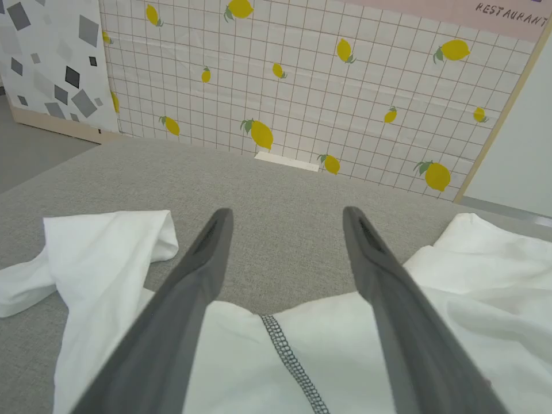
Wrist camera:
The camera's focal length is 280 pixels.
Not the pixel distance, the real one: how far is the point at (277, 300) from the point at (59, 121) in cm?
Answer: 133.6
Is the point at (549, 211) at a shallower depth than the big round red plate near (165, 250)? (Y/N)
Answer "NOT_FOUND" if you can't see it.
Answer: NOT_FOUND
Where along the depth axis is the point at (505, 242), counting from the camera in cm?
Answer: 34.0
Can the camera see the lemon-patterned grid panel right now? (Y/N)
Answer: Y
